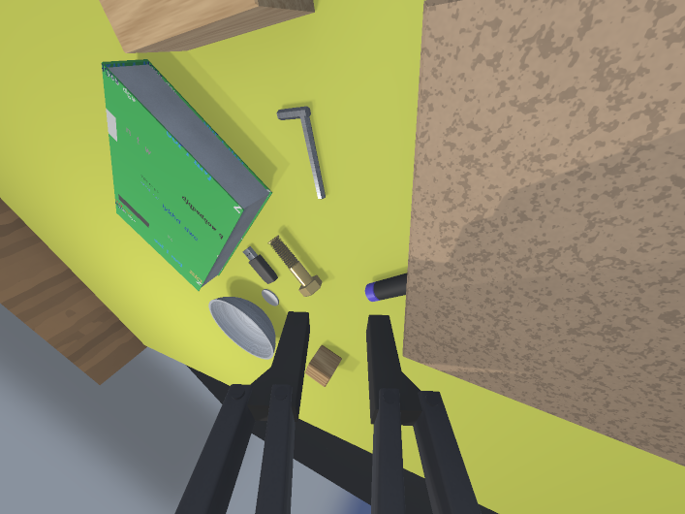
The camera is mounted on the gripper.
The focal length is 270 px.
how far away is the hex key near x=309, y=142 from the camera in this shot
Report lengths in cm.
About 16.4 cm.

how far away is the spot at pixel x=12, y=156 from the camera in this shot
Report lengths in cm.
About 49.1 cm.

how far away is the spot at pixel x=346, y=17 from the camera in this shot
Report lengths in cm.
About 12.4 cm.

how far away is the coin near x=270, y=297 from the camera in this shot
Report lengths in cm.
About 31.0 cm.

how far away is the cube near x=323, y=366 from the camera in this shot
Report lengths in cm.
About 30.2 cm.

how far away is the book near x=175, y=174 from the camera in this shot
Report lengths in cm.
About 20.7 cm.

